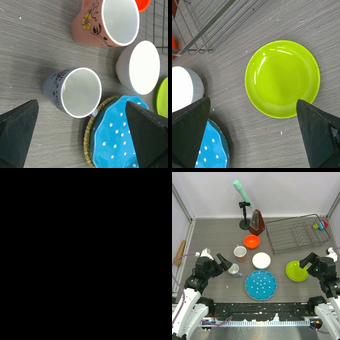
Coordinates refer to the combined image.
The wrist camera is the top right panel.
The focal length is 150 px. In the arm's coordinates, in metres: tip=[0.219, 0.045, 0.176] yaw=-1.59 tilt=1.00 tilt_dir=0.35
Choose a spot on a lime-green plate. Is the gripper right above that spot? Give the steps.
Lime-green plate: at (282, 78)
Spot straight below the gripper: (294, 95)
Offset right in the picture ≈ -0.024 m
Offset up in the picture ≈ 0.032 m
Picture right, in the arm's axes = (cos(yaw), sin(yaw)) = (cos(-1.59), sin(-1.59)) = (-0.019, -1.000)
Picture up, in the arm's axes = (-sin(yaw), cos(yaw)) = (1.000, -0.019)
Move = offset right * picture right + offset up * picture up = -0.024 * (-0.019, -1.000) + 0.032 * (1.000, -0.019) = (0.032, 0.023) m
New position = tip + move = (0.219, 0.045) + (0.032, 0.023) = (0.251, 0.068) m
Length of the move = sqrt(0.032^2 + 0.023^2) = 0.039 m
Lined up (within 0.02 m)? 0.039 >= 0.02, so no
